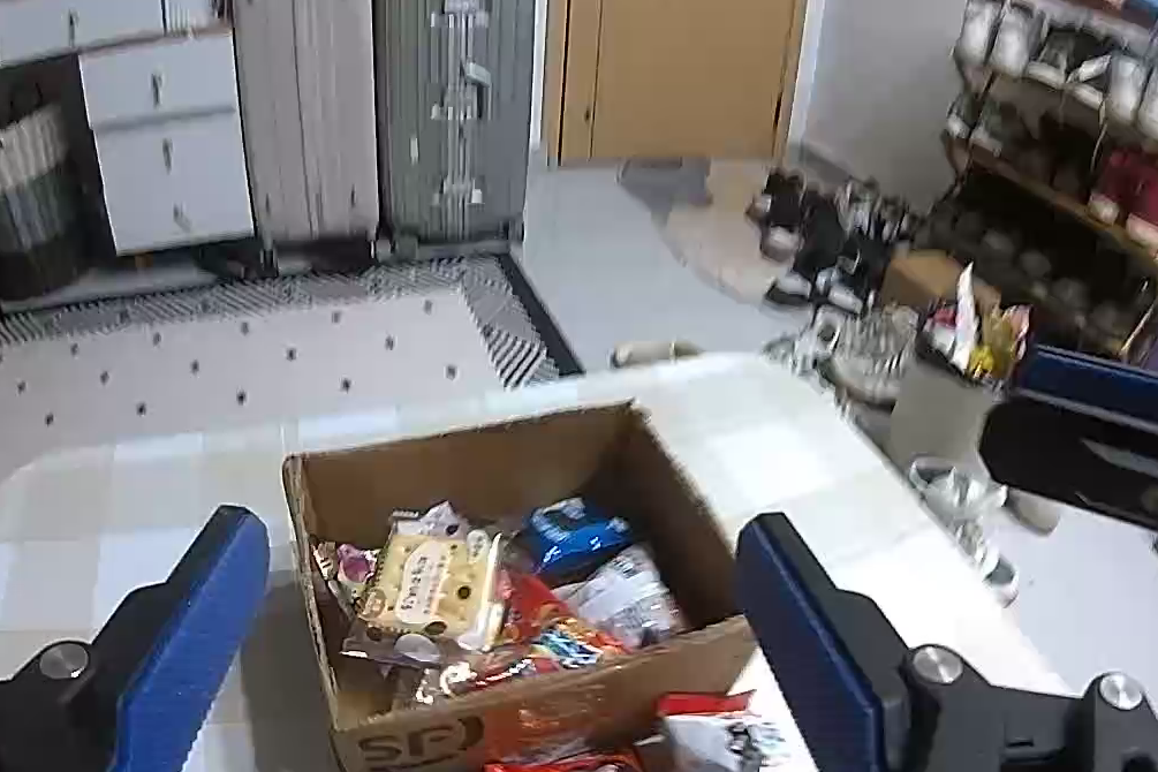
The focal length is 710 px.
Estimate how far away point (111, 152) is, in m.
1.36
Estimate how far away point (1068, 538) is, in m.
1.07
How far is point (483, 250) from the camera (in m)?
1.84
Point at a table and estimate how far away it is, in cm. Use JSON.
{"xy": [85, 539], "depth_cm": 41.9}
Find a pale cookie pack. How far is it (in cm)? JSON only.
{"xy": [422, 581], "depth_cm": 35.2}
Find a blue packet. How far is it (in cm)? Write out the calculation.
Location: (575, 528)
Endpoints: (529, 556), (624, 522)
Apparent span = √((624 − 529)² + (556 − 522)²) = 101 px
Physical span ≈ 6.2 cm
Distance from the camera = focal length × physical span ÷ apparent span = 710 × 6.2 ÷ 101 = 43.6 cm
